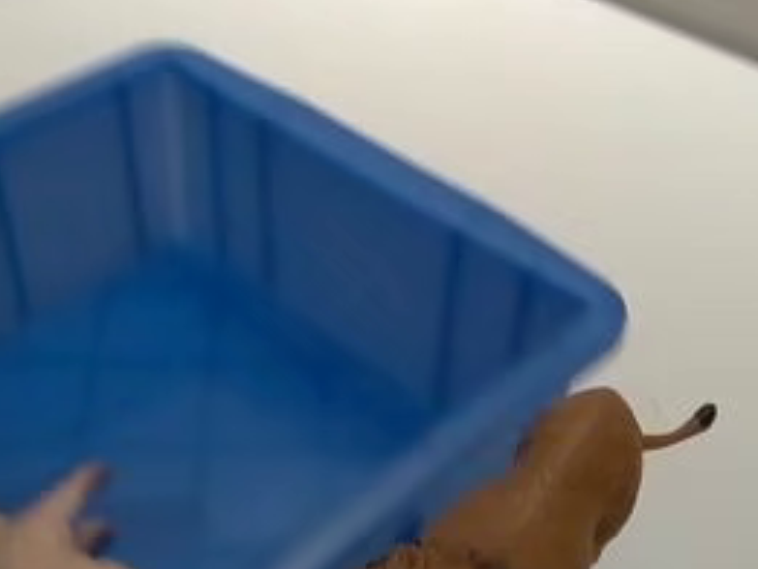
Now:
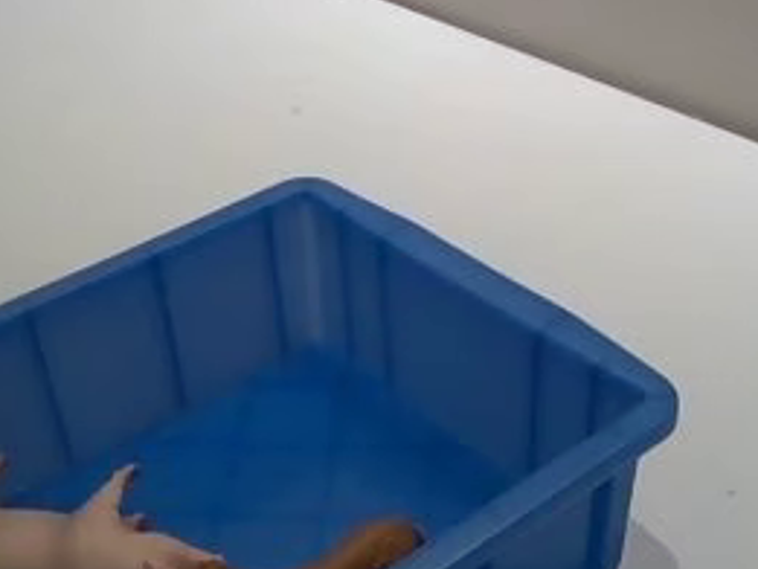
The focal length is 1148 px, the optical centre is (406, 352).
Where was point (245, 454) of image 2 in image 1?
[103, 373]
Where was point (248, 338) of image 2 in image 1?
[100, 236]
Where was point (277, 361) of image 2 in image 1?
[134, 263]
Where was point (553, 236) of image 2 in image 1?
[438, 120]
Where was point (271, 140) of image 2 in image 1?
[110, 5]
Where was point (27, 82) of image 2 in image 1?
out of view
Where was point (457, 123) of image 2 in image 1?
out of view
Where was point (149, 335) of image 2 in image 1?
out of view
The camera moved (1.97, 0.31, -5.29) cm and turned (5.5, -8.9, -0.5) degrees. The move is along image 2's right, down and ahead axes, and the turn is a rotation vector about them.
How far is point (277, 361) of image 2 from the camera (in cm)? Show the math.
In image 1: (134, 263)
Lens distortion: small
With the camera's turn undone = (134, 263) rotated by (-5.5, 8.9, 0.5) degrees = (318, 373)
Parallax in x = 318 - 277 = 41 px
Pixels from centre = 318 - 406 = -88 px
Depth = (focal length * move right - pixels from centre * move ahead) / parallax = (1148 * 1.97 - (-88) * (-5.29)) / 41 = (2261.56 - 465.52) / 41 = 1796.04 / 41 = 43.8 cm
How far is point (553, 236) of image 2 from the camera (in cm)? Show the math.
In image 1: (438, 120)
Lens distortion: small
With the camera's turn undone = (438, 120) rotated by (-5.5, 8.9, 0.5) degrees = (619, 231)
Parallax in x = 619 - 553 = 66 px
Pixels from centre = 619 - 406 = 213 px
Depth = (focal length * move right - pixels from centre * move ahead) / parallax = (1148 * 1.97 - 213 * (-5.29)) / 66 = (2261.56 - (-1126.77)) / 66 = 3388.33 / 66 = 51.3 cm
